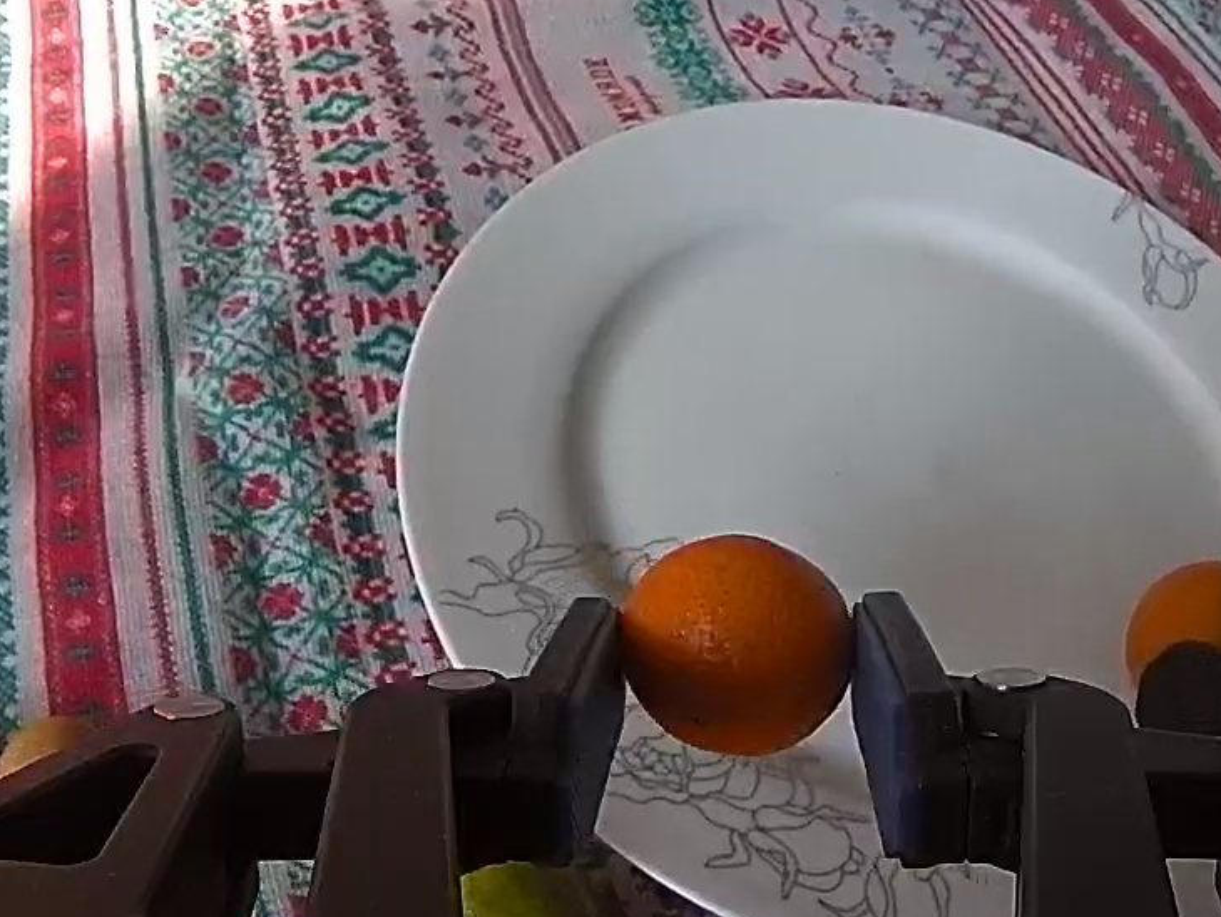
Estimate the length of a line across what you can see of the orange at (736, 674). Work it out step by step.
True size ≈ 2.6 cm
Opposite edges: (736, 536), (736, 753)
Apparent size = 753 − 536 = 217 px
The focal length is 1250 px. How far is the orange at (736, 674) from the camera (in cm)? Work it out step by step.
Distance from the camera = focal length × true size ÷ apparent size = 1250 × 2.6 ÷ 217 = 15.0 cm
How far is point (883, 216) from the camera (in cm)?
29.0
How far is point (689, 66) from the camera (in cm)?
32.3
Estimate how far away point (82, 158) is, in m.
0.258
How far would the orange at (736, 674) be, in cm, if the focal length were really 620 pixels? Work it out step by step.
Distance from the camera = focal length × true size ÷ apparent size = 620 × 2.6 ÷ 217 = 7.4 cm
